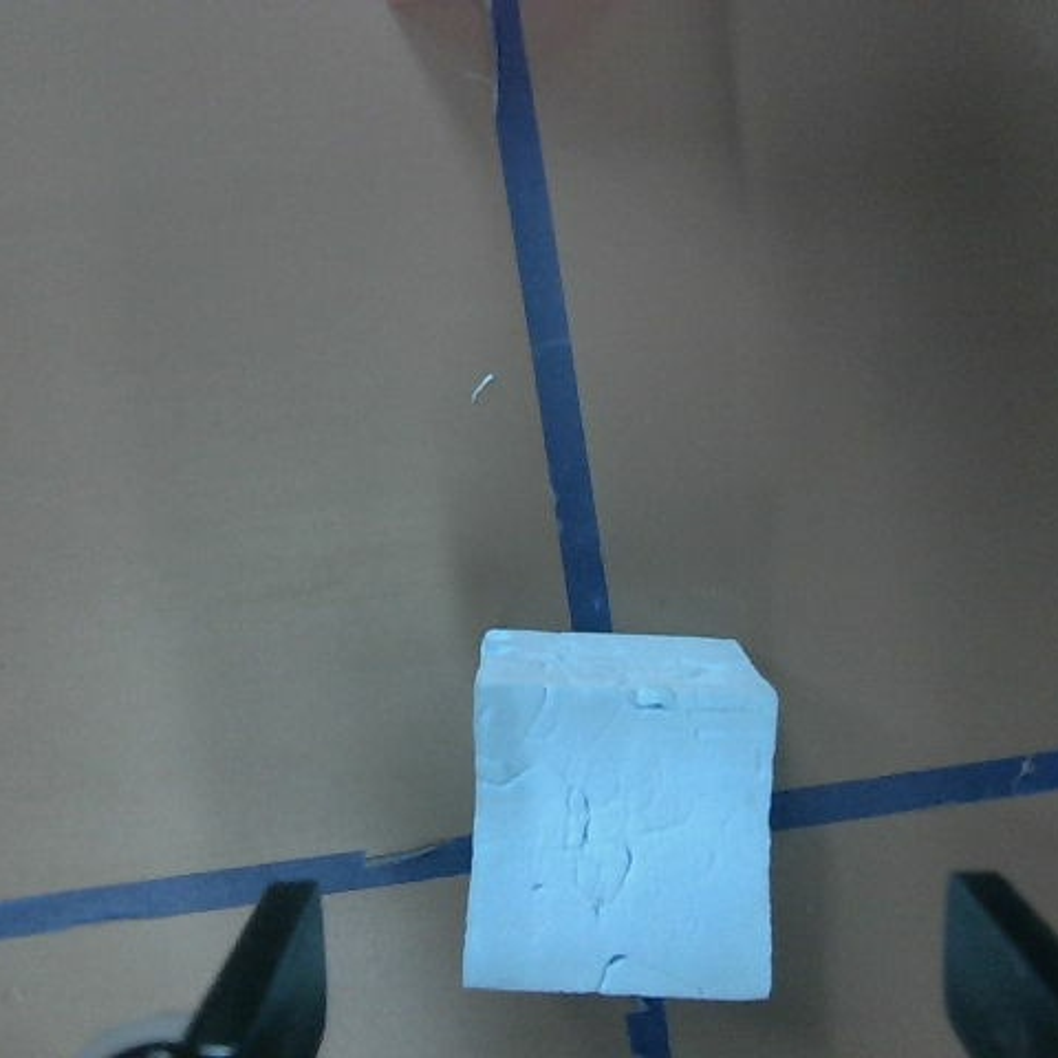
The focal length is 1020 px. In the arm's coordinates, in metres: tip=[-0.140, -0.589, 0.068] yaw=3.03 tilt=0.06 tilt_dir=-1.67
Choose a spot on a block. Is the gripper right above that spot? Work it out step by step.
Block: pixel (620, 818)
Spot straight below the gripper: (615, 828)
Error right in the picture ≈ 0.001 m
Error up in the picture ≈ 0.002 m
Picture right, in the arm's axes = (cos(yaw), sin(yaw)) = (cos(3.03), sin(3.03)) = (-0.994, 0.111)
Picture up, in the arm's axes = (-sin(yaw), cos(yaw)) = (-0.111, -0.994)
Move = error right · picture right + error up · picture up = 0.001 · (-0.994, 0.111) + 0.002 · (-0.111, -0.994) = (-0.001, -0.002) m
Goal = tip + move = (-0.140, -0.589) + (-0.001, -0.002) = (-0.141, -0.591) m
Length of the move = √((-0.001)² + (-0.002)²) = 0.002 m
Lined up (within 0.02 m)? 0.002 < 0.02, so yes
